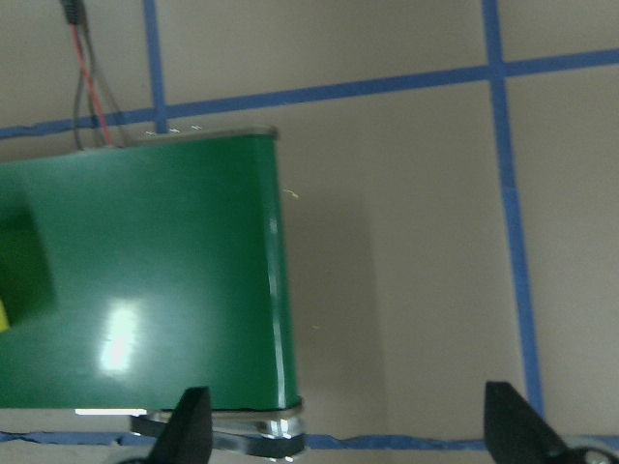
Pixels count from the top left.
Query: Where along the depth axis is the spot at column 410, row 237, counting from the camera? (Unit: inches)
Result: 11.8 in
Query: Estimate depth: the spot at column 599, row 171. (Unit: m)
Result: 0.281 m
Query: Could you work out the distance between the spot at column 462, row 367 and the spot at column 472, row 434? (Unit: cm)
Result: 4.4 cm
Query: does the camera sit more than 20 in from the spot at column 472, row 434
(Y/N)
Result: N
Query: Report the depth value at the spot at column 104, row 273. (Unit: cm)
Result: 26.0 cm
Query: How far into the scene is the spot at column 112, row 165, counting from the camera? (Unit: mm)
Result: 259 mm
